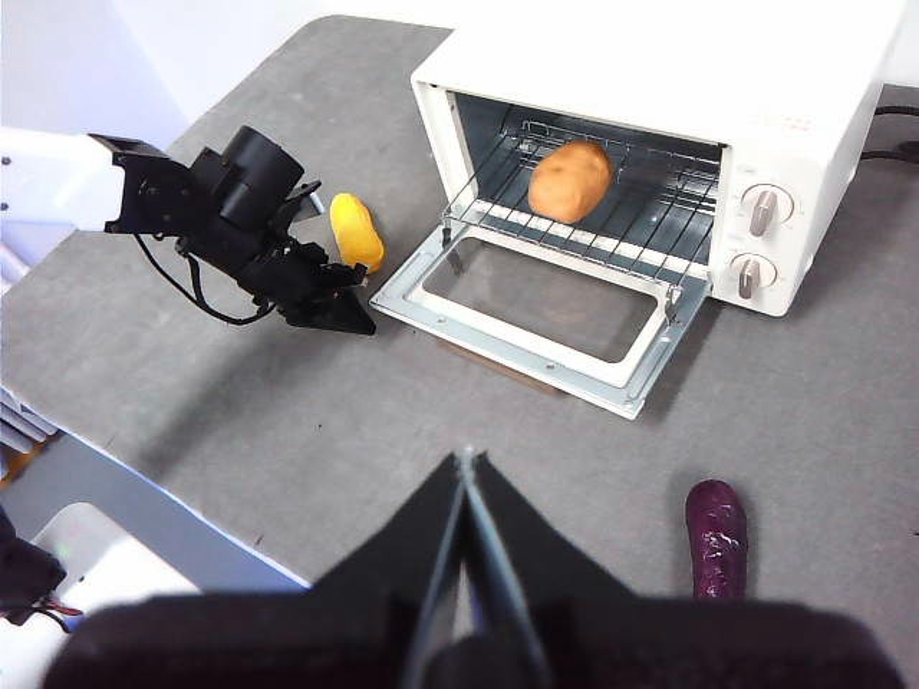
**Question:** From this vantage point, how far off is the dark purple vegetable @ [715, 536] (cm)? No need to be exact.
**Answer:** Estimated at 46 centimetres.

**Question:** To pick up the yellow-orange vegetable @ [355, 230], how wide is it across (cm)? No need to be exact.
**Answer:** roughly 5 centimetres

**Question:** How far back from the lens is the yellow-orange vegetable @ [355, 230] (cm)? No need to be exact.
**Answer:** Close to 74 centimetres.

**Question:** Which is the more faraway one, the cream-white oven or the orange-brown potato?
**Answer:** The orange-brown potato, it's more distant.

